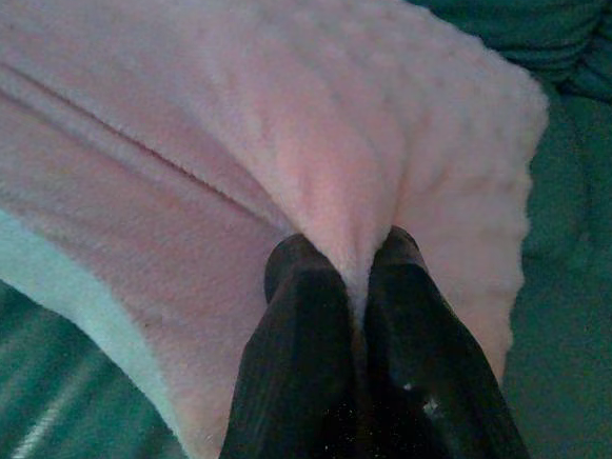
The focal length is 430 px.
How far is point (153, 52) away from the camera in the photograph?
0.107 metres

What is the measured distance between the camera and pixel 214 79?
0.104 m

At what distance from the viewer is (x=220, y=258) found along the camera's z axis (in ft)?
0.310

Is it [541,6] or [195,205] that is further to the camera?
[541,6]

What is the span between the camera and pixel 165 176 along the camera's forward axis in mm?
98

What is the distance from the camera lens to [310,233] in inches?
3.20

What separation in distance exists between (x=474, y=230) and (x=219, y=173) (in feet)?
0.252

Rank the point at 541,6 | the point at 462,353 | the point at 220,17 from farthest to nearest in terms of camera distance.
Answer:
the point at 541,6 → the point at 220,17 → the point at 462,353

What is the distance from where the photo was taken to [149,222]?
0.094m

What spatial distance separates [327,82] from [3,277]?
9.4 centimetres

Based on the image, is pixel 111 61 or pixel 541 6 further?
pixel 541 6

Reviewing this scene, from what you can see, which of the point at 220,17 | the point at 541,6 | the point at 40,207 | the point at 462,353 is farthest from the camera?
the point at 541,6

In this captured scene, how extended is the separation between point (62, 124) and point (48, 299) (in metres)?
0.040

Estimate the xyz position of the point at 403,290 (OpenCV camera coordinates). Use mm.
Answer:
(16, 10, 68)

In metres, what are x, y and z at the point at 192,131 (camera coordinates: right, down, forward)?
(-0.027, -0.023, 0.100)

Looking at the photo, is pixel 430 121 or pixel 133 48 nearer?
pixel 133 48

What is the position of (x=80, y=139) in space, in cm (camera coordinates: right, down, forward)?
(-5.1, -2.0, 9.6)

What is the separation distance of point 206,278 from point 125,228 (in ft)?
0.067

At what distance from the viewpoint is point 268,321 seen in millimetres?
68

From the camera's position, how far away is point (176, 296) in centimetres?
8.9

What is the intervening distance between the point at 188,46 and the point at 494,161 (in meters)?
0.106

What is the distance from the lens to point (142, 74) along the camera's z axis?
0.340ft
